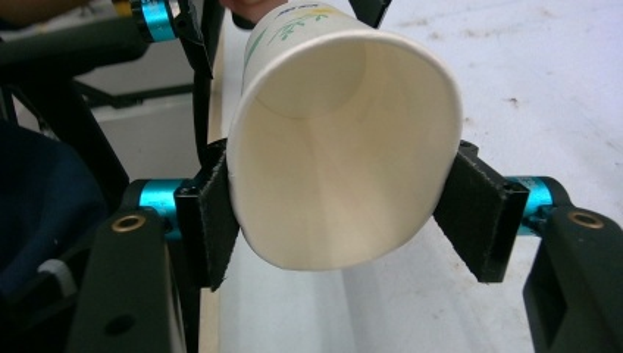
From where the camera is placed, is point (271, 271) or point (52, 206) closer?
point (271, 271)

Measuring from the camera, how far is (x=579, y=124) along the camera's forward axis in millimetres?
251

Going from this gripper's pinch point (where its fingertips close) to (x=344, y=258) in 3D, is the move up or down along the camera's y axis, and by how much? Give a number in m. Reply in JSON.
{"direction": "down", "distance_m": 0.019}

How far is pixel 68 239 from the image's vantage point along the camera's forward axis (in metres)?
0.25

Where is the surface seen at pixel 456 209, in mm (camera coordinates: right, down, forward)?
(42, 10, 91)

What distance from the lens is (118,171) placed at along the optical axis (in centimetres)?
48.5

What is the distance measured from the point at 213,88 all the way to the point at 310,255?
0.932 ft

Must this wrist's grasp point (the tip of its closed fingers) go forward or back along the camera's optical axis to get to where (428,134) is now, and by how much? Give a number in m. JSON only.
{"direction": "back", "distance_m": 0.019}

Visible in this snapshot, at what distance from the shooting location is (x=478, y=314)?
0.17 m

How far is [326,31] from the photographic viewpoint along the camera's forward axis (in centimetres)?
7.0

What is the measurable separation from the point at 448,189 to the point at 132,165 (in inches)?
47.68

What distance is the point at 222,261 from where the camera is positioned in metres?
0.08

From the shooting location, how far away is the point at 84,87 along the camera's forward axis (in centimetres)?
124.7

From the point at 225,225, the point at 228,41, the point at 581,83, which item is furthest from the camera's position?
the point at 228,41

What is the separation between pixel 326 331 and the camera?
17.5 centimetres

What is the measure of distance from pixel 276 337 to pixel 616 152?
10.56 inches

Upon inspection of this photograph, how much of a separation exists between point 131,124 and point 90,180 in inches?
42.82

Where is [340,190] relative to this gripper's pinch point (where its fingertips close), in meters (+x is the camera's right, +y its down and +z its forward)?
(0.002, -0.001, 0.006)

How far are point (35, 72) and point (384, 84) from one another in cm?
40.8

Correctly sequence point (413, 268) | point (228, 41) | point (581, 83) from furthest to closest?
point (228, 41) > point (581, 83) > point (413, 268)

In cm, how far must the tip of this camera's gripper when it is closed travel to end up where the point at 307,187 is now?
1.1

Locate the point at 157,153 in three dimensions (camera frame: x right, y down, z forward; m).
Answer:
(-0.545, -0.080, 1.133)

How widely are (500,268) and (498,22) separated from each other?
38.2cm

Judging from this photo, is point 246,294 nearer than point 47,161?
Yes

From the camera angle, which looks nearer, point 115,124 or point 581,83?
point 581,83

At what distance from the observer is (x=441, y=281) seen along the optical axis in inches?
7.29

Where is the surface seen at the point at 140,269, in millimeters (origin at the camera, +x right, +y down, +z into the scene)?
(-31, 17, 58)
